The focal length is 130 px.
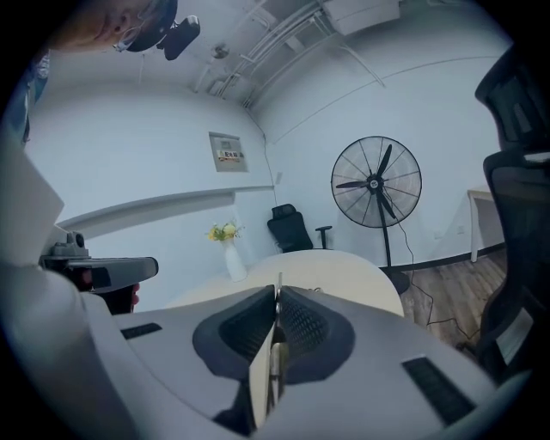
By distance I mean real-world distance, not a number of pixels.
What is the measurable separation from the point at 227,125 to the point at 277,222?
1.559m

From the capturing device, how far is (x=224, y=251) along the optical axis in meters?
0.676

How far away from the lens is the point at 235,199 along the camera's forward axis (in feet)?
4.967

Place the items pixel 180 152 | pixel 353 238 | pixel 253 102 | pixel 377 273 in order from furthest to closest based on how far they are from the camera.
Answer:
pixel 253 102 → pixel 353 238 → pixel 180 152 → pixel 377 273

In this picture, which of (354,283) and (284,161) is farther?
(284,161)

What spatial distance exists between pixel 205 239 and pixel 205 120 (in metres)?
1.477

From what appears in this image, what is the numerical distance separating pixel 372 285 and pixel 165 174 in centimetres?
155.5

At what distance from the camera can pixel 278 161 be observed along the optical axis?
1.914 m

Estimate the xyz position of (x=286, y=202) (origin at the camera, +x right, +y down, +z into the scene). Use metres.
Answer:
(0.129, -0.275, 1.992)

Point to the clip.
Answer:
(278, 290)

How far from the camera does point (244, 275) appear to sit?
2.255 ft

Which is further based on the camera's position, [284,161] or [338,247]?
[284,161]

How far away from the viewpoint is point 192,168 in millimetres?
1103

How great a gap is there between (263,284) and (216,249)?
0.948 metres

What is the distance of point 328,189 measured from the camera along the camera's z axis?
1.557m

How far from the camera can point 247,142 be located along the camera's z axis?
1.739 meters

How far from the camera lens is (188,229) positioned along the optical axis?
113.6 cm

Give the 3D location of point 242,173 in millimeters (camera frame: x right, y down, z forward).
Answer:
(-455, -601, 1567)
